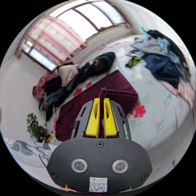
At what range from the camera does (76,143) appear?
0.142ft

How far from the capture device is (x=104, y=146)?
41mm

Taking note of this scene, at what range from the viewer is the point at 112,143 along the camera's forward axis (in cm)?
4.3

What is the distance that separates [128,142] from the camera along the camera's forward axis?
4.1 centimetres

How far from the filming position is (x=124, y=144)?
1.59 inches

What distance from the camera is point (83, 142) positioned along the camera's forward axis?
1.73 inches
